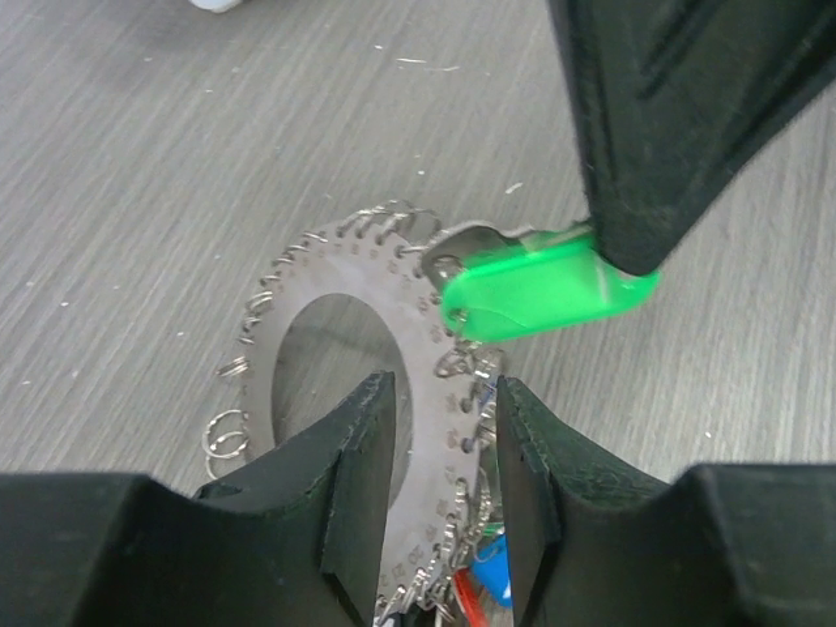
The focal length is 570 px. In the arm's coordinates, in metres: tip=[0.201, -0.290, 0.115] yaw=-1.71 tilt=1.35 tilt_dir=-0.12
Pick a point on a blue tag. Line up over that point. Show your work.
Blue tag: at (489, 568)
Going straight down, the gripper lands at: (451, 405)
Offset right in the picture: about 0.006 m
Offset up in the picture: about -0.041 m
Picture right, in the arm's axes = (cos(yaw), sin(yaw)) = (cos(-1.71), sin(-1.71)) = (-0.139, -0.990)
Picture up, in the arm's axes = (-sin(yaw), cos(yaw)) = (0.990, -0.139)
Move = offset right * picture right + offset up * picture up = 0.006 * (-0.139, -0.990) + (-0.041) * (0.990, -0.139) = (-0.041, 0.000) m
Goal = tip + move = (0.201, -0.290) + (-0.041, 0.000) = (0.160, -0.290) m
Length of the move = sqrt((-0.041)^2 + 0.000^2) = 0.041 m
Already lined up (within 0.02 m)? 0.041 >= 0.02, so no
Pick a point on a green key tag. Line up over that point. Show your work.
Green key tag: at (540, 286)
Going straight down, the gripper lands at: (451, 405)
Offset right in the picture: about 0.025 m
Offset up in the picture: about 0.008 m
Picture right, in the arm's axes = (cos(yaw), sin(yaw)) = (cos(-1.71), sin(-1.71)) = (-0.139, -0.990)
Picture up, in the arm's axes = (-sin(yaw), cos(yaw)) = (0.990, -0.139)
Move = offset right * picture right + offset up * picture up = 0.025 * (-0.139, -0.990) + 0.008 * (0.990, -0.139) = (0.004, -0.026) m
Goal = tip + move = (0.201, -0.290) + (0.004, -0.026) = (0.205, -0.316) m
Length of the move = sqrt(0.004^2 + (-0.026)^2) = 0.026 m
Already lined up (within 0.02 m)? 0.026 >= 0.02, so no
